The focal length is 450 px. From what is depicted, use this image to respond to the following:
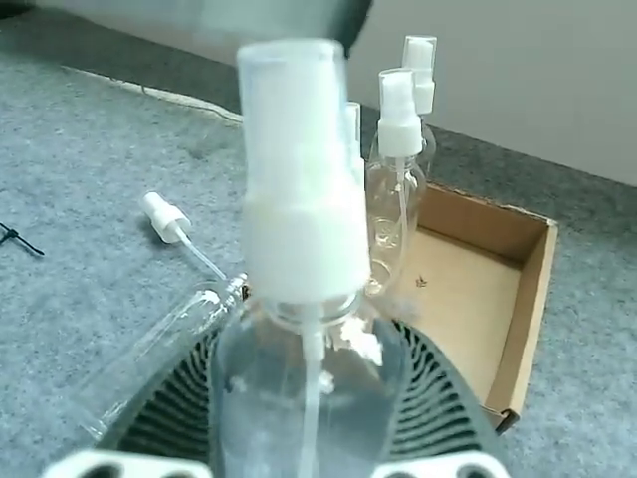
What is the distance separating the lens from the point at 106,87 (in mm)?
487

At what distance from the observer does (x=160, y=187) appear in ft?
1.212

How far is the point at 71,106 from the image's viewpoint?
0.453 m

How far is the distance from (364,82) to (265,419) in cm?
44.3

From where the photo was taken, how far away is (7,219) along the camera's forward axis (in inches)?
12.98

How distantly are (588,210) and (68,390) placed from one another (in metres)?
0.406

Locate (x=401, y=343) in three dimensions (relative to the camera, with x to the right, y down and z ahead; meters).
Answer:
(0.017, 0.024, 0.105)

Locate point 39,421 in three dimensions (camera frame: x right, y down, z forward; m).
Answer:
(-0.147, 0.092, 0.226)

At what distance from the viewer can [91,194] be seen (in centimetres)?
35.7

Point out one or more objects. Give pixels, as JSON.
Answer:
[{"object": "clear bottle", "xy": [299, 408]}]

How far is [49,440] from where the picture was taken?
0.220 meters

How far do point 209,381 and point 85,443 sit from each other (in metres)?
0.171

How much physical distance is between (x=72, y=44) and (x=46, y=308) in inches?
16.90

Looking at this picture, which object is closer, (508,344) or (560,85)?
(508,344)

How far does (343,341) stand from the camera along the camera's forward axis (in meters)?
0.096

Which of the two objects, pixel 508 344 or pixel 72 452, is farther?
pixel 508 344

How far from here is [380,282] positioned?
1.013 feet
